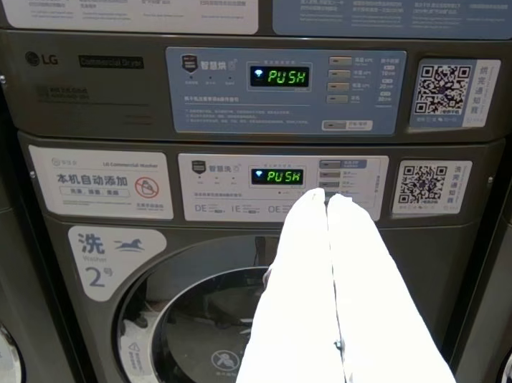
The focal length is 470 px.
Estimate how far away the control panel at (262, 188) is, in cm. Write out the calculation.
Actual span: about 27.9 cm
Opposite edges: (182, 187), (383, 190)
Span in pixels = sqrt((383 - 182)^2 + (190 - 187)^2) = 201 px
Depth = focal length * actual span / span in pixels = 470 * 27.9 / 201 = 65.2 cm
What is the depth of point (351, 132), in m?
0.605
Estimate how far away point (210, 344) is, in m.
0.860
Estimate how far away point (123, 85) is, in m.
0.566
